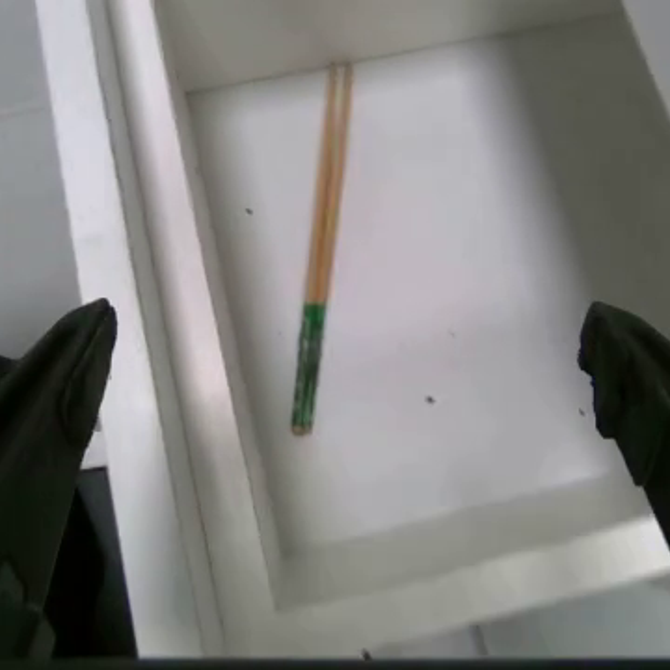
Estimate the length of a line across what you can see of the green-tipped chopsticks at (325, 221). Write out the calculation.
True size ≈ 23.6 cm
Edges: (302, 435), (342, 65)
Apparent size = √((342 - 302)² + (435 - 65)²) = 372 px
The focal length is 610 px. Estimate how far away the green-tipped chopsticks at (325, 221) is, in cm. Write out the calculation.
Distance from the camera = focal length × true size / apparent size = 610 × 23.6 / 372 = 38.7 cm
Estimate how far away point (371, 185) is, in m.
0.373
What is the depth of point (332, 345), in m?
0.353
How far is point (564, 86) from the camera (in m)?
0.383
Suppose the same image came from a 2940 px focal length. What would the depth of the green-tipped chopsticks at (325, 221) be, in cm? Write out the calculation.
Distance from the camera = focal length × true size / apparent size = 2940 × 23.6 / 372 = 186.5 cm
